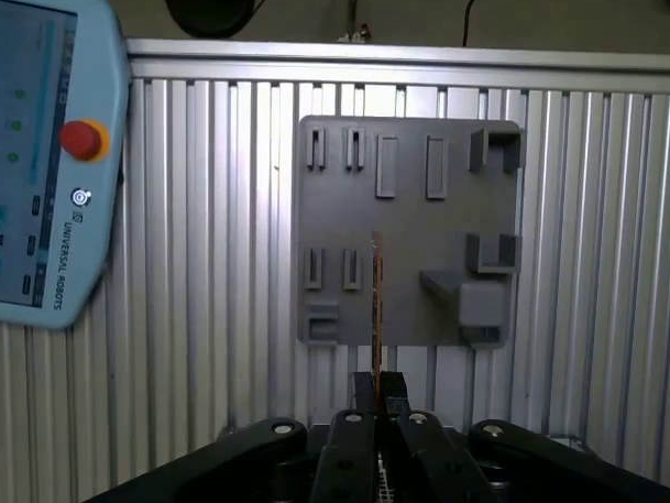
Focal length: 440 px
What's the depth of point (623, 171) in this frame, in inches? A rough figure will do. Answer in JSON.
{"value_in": 16}

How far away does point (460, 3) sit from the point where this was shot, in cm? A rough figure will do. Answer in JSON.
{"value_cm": 117}

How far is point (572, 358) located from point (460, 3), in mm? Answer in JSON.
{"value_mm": 1081}

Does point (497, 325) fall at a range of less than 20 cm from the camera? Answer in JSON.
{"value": false}

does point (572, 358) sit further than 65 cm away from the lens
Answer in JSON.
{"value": false}

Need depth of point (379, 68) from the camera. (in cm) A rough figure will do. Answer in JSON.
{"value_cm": 41}

